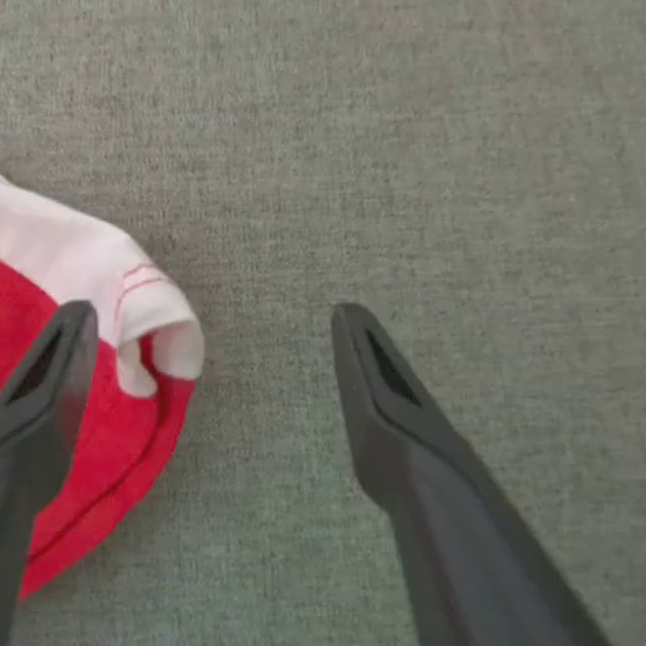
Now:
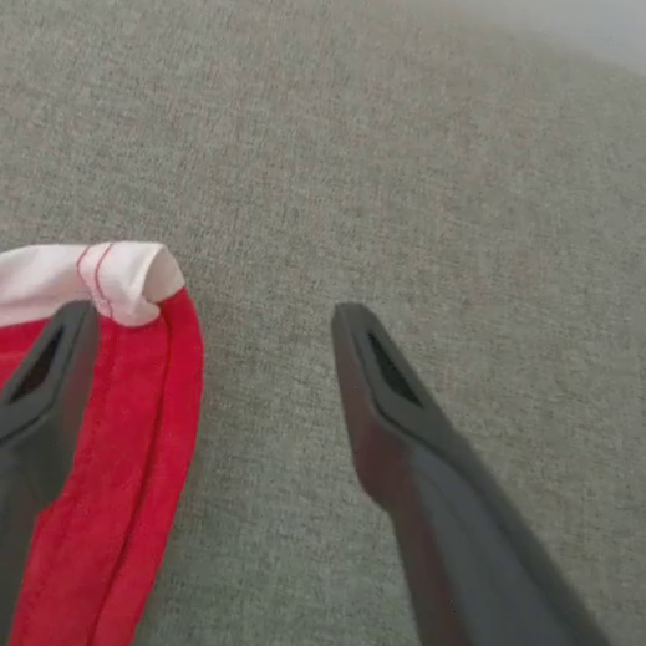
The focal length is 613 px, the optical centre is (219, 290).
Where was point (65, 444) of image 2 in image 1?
on the gripper
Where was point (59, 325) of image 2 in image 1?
on the gripper
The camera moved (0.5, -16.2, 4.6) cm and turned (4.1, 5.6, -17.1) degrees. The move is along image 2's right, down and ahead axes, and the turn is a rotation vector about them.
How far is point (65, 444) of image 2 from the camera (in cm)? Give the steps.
In image 1: it moves with the camera, so can't triangulate
Depth by eye ≈ 9.0 cm
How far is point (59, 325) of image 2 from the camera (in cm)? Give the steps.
In image 1: it moves with the camera, so can't triangulate
Depth by eye ≈ 10.3 cm
